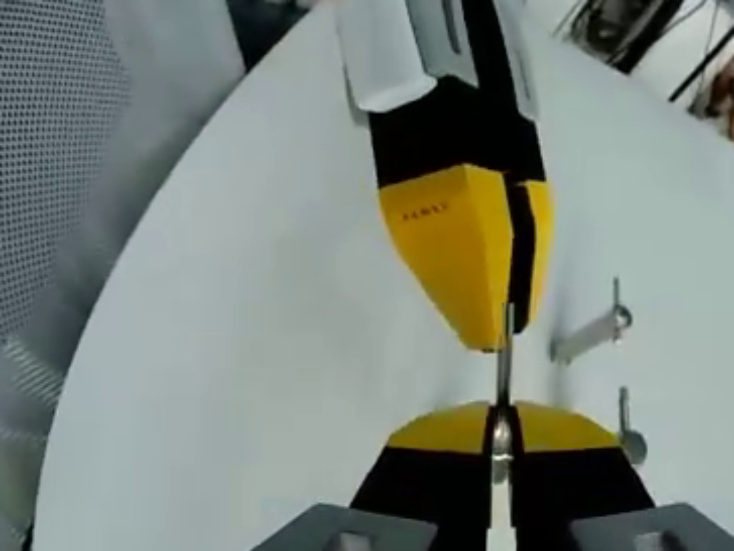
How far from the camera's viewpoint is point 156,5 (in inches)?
8.66

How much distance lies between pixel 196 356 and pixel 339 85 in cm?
22.6

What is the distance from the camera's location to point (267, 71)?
30.6 cm

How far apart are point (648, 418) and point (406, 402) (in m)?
0.165

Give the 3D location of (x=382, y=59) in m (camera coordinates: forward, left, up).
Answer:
(0.088, -0.002, 0.048)

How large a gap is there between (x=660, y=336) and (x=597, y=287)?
65 millimetres

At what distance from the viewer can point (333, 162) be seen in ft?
0.914

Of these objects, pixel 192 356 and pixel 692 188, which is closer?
pixel 192 356

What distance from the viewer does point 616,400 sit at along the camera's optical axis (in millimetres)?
233

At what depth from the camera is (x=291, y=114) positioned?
29.1cm

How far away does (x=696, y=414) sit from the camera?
9.24 inches

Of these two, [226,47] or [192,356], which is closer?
[192,356]

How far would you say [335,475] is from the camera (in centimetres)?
19.4

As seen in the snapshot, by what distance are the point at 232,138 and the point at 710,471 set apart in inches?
16.22

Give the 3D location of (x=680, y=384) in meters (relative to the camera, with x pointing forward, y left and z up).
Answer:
(0.245, -0.220, -0.090)

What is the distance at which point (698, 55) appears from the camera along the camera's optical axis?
50.78 inches

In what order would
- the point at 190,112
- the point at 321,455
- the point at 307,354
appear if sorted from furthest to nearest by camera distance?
the point at 190,112, the point at 307,354, the point at 321,455

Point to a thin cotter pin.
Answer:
[505, 368]
